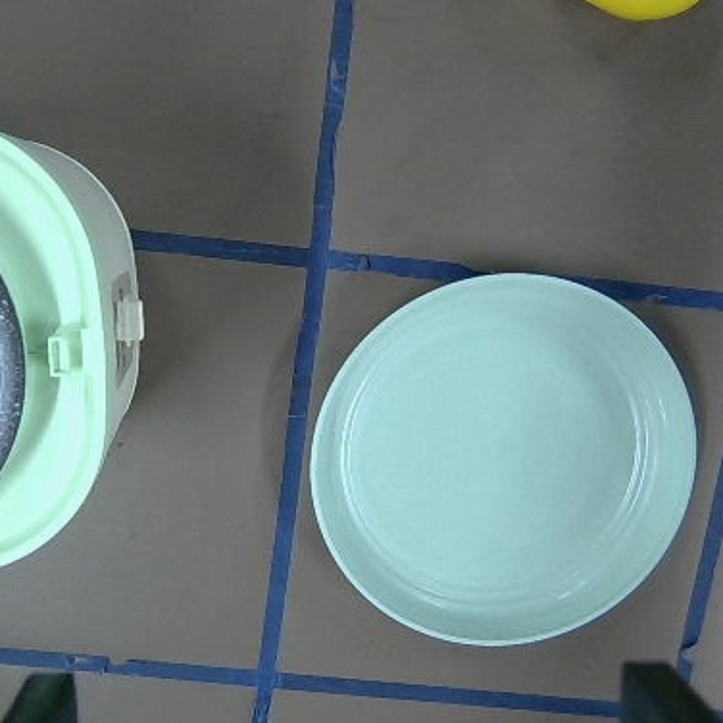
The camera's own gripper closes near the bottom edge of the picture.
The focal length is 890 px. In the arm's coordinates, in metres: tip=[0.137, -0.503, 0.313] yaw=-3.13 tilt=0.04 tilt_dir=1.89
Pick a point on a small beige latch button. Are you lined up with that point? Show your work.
Small beige latch button: pixel (66, 358)
Spot straight below the gripper: (293, 392)
Gap right in the picture ≈ -0.078 m
Gap up in the picture ≈ 0.045 m
Picture right, in the arm's axes = (cos(yaw), sin(yaw)) = (cos(-3.13), sin(-3.13)) = (-1.000, -0.012)
Picture up, in the arm's axes = (-sin(yaw), cos(yaw)) = (0.012, -1.000)
Move = gap right × picture right + gap up × picture up = -0.078 × (-1.000, -0.012) + 0.045 × (0.012, -1.000) = (0.079, -0.044) m
Goal = tip + move = (0.137, -0.503) + (0.079, -0.044) = (0.216, -0.547) m
Length of the move = √(0.079² + (-0.044)²) = 0.090 m
Lined up (within 0.02 m)? 0.090 ≥ 0.02, so no
